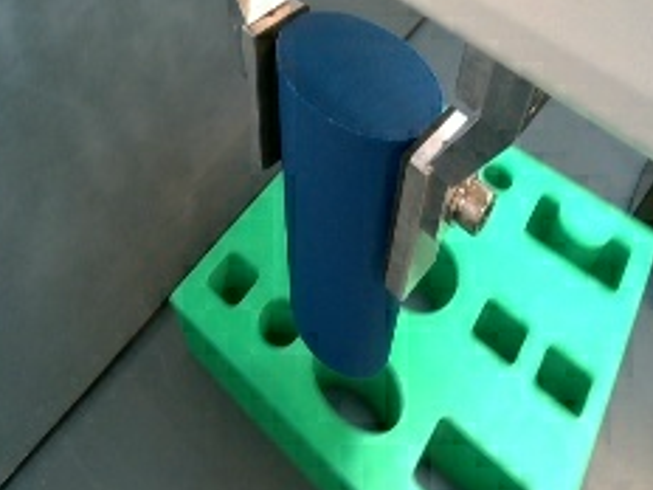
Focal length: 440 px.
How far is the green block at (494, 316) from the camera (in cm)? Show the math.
True size ~ 23.9 cm
Endpoints: (323, 488), (605, 206)
Size in pixels = sqrt((605 - 323)**2 + (488 - 206)**2) = 399 px
Distance from the camera = focal length * true size / size in pixels = 440 * 23.9 / 399 = 26.4 cm
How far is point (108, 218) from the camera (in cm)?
29.7
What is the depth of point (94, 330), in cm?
29.3
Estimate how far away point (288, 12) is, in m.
0.139
